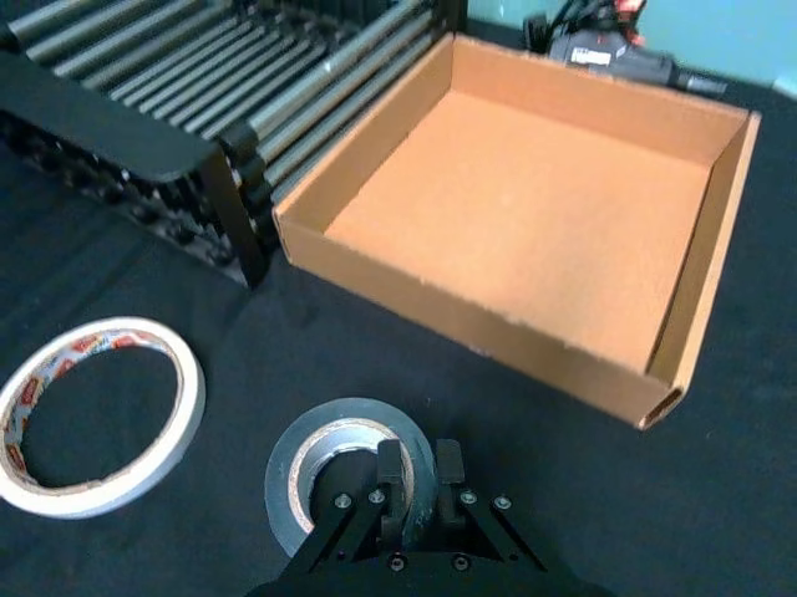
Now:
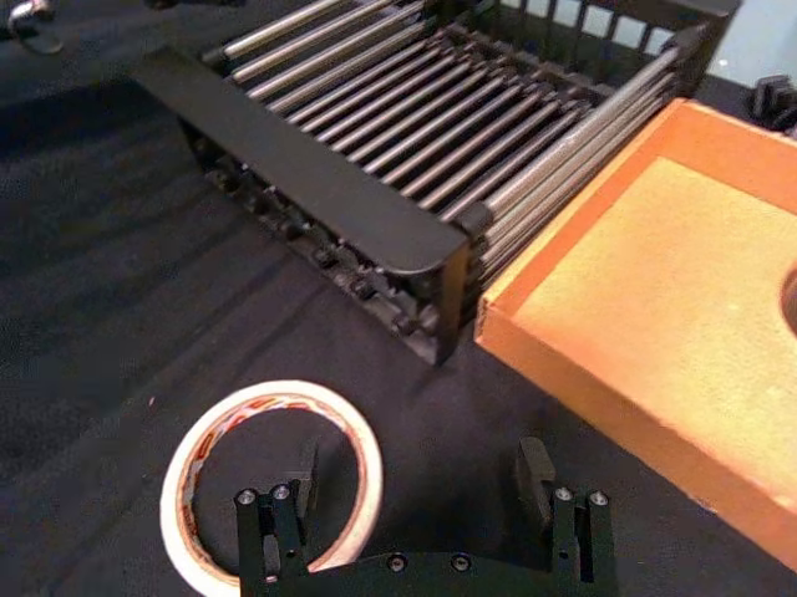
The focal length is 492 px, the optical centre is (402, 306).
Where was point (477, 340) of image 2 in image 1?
[289, 260]
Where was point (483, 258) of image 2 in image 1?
[267, 178]
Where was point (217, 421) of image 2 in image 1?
[39, 366]
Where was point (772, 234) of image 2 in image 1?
[541, 139]
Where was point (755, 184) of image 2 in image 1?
[525, 102]
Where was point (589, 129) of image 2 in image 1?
[347, 57]
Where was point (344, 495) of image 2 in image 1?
[169, 406]
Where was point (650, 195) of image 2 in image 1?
[442, 123]
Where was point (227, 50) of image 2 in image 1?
[14, 29]
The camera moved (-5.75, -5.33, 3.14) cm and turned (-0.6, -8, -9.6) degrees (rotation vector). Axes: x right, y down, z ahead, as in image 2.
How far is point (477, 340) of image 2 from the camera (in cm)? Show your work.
Match in image 1: (289, 260)
Lens distortion: small
Corrected for the turn = (289, 260) rotated by (0.6, 8, 9.6) degrees = (369, 244)
Disparity in x = 369 - 477 = -108 px
Pixels from centre = 369 - 402 = -33 px
Depth = (focal length * move right - pixels from centre * move ahead) / disparity = (492 * (-5.75) - (-33) * 3.14) / (-108) = (-2829 - (-103.62)) / (-108) = -2725.38 / (-108) = 25.2 cm
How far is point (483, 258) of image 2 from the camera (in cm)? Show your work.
Match in image 1: (267, 178)
Lens distortion: small
Corrected for the turn = (267, 178) rotated by (0.6, 8, 9.6) degrees = (361, 161)
Disparity in x = 361 - 483 = -122 px
Pixels from centre = 361 - 402 = -41 px
Depth = (focal length * move right - pixels from centre * move ahead) / disparity = (492 * (-5.75) - (-41) * 3.14) / (-122) = (-2829 - (-128.74)) / (-122) = -2700.26 / (-122) = 22.1 cm
